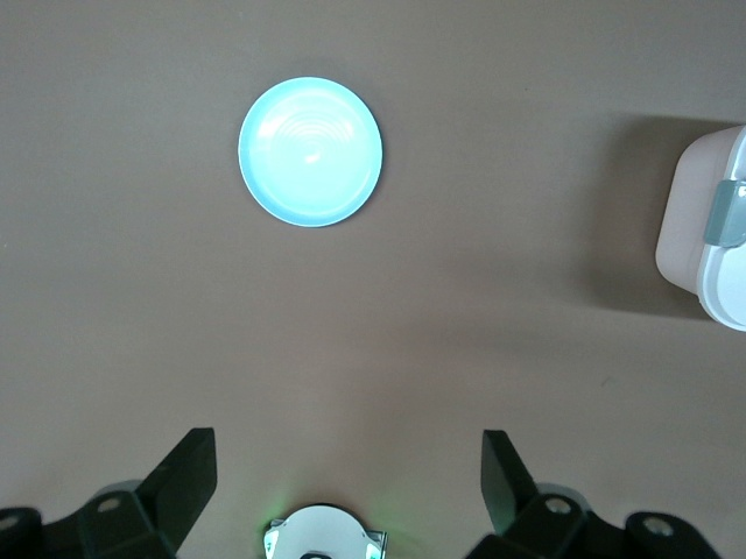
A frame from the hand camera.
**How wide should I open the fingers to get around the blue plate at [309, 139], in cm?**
18.4cm.

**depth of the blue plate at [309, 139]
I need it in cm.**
58.2cm.

